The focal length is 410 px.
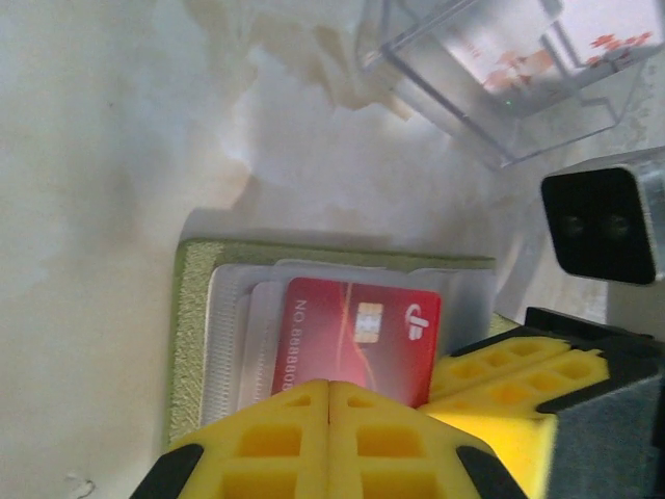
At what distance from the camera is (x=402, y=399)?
12.0 centimetres

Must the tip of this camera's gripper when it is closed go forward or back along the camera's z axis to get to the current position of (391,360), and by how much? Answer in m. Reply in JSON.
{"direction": "forward", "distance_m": 0.022}

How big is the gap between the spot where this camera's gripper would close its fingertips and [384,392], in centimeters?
2.8

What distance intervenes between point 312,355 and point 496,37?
11.9 centimetres

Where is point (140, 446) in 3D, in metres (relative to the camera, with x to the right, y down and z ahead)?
(-0.040, 0.042, 0.088)

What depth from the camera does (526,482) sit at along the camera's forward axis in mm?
104

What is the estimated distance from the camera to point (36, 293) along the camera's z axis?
7.2 centimetres

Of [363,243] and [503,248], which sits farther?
[503,248]

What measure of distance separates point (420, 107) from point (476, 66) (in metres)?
0.03

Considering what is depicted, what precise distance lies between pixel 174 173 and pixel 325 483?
0.07 metres

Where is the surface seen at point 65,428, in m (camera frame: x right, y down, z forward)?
(-0.050, 0.034, 0.078)

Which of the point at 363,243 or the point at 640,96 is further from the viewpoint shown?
the point at 640,96

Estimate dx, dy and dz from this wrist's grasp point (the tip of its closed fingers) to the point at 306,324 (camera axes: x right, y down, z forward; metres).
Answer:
(-0.006, -0.016, 0.008)

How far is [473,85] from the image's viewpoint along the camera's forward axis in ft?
0.52

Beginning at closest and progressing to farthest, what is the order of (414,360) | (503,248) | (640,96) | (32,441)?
(32,441)
(414,360)
(503,248)
(640,96)

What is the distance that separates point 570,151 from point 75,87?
11.11 inches

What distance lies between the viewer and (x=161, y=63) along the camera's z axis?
0.268ft

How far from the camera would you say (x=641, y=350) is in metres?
0.12

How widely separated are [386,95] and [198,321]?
9.0cm

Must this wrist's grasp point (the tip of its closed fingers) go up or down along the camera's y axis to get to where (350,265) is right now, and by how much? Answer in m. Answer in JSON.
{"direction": "up", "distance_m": 0.030}

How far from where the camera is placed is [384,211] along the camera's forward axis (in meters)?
0.14

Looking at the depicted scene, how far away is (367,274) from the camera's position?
0.13 m

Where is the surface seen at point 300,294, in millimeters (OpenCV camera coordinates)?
(-6, 10, 101)

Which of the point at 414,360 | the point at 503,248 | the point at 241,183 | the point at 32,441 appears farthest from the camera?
the point at 503,248

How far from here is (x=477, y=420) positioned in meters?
0.11
